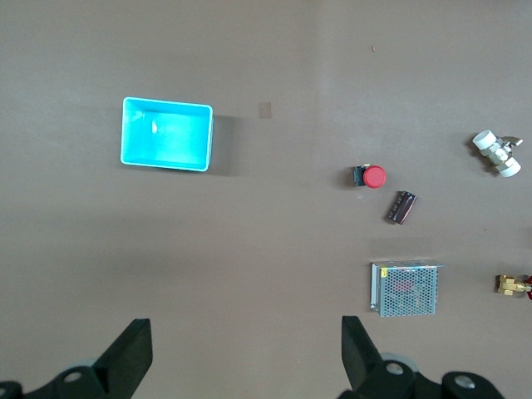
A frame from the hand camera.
Align with the red button: left or right?
right
Tell me how much farther the gripper must advance to line up with the red button. A rough figure will do.
39 centimetres
